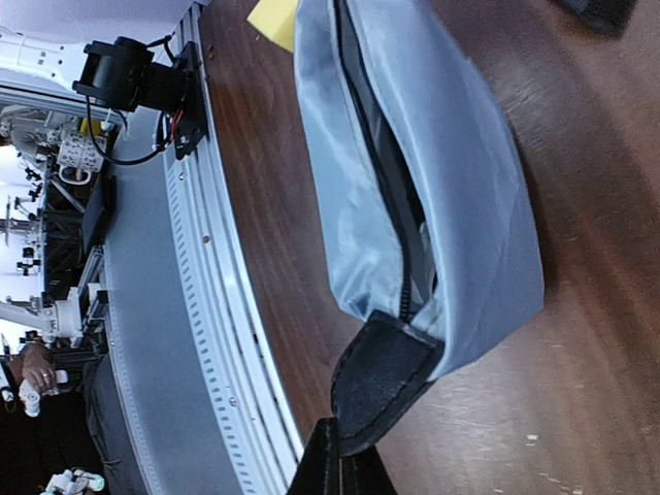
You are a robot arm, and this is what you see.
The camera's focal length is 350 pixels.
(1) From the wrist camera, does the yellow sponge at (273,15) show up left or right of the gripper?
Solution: left
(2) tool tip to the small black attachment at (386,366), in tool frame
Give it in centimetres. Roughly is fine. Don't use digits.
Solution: right: one centimetre, up: three centimetres, back: zero centimetres
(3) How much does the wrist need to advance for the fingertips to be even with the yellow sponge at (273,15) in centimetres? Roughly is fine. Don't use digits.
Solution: twenty-seven centimetres
